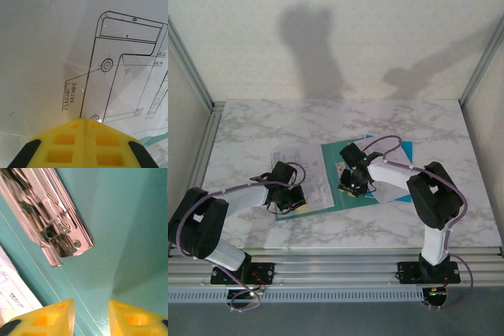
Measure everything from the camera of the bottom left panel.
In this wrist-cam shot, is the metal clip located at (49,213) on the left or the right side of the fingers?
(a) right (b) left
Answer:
(b)
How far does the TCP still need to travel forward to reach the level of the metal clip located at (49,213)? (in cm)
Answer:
0.9 cm
